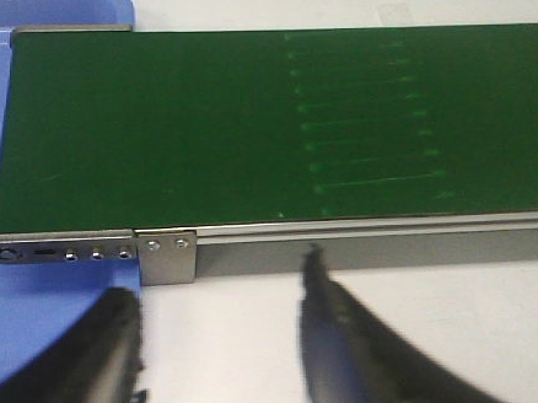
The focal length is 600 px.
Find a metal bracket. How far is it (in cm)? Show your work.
Location: (166, 252)
Endpoints: (139, 258), (195, 255)
Span in the image = √((195 - 139)² + (258 - 255)²) = 56 px
Physical span ≈ 3.2 cm
Distance = focal length × physical span / span in the image = 600 × 3.2 / 56 = 34.3 cm
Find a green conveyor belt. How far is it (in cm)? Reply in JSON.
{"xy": [136, 129], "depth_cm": 35.9}
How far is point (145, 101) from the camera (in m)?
0.371
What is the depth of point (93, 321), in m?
0.099
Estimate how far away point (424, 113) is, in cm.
37.7
